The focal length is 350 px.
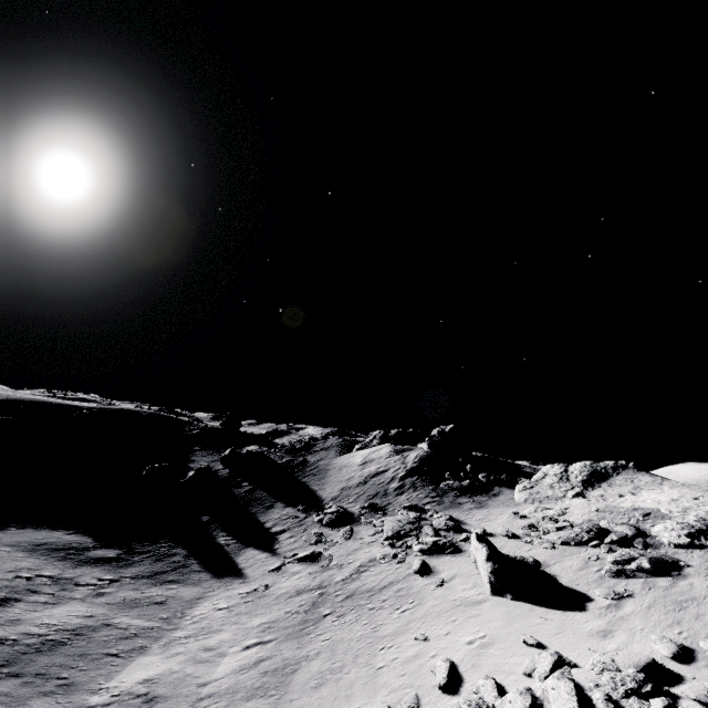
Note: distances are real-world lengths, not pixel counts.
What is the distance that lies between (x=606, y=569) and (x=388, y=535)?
12496 millimetres

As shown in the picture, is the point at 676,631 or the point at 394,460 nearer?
the point at 676,631

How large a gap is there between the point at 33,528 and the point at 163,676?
64.7 ft

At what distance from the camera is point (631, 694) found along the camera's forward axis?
30.5ft

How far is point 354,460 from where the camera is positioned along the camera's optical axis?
39.7 metres

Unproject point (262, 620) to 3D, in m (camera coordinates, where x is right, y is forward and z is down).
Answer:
(-4.61, 17.89, 13.45)

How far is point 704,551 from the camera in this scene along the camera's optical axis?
15633 mm

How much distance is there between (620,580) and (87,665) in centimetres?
2177

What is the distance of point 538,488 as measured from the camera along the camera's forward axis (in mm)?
27922

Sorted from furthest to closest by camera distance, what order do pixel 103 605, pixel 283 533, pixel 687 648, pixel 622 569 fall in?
pixel 283 533, pixel 103 605, pixel 622 569, pixel 687 648

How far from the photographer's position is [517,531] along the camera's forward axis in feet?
70.8

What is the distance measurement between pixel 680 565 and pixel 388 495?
20.0 meters

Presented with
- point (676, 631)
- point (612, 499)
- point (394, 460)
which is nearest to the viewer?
point (676, 631)

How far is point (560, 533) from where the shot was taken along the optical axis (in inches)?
757

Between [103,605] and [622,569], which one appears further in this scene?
[103,605]

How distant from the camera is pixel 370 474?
35.5 metres

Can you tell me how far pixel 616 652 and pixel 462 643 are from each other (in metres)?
5.04

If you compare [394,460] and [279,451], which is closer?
[394,460]

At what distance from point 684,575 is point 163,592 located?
25.3 meters

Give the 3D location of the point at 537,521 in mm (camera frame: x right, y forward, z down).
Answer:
(11079, 21422, 10142)

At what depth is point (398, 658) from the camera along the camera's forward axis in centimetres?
1355

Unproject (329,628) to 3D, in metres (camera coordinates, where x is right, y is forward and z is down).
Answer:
(-1.14, 16.25, 12.62)

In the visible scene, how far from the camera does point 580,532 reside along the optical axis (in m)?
18.8
